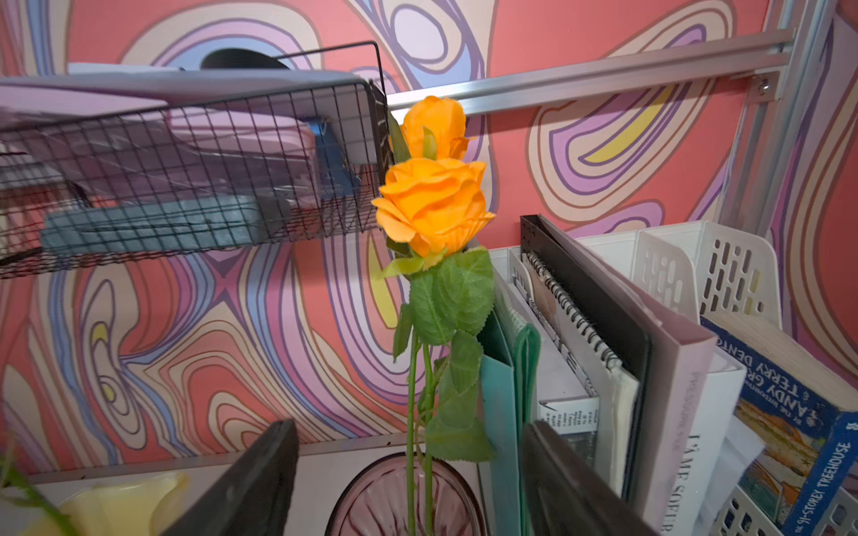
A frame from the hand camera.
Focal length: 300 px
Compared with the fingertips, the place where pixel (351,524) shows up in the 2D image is lower.
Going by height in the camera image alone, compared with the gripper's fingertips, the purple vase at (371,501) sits lower.
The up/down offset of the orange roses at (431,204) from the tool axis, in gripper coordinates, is 4.1 cm up.
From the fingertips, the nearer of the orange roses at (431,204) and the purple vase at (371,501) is the orange roses.
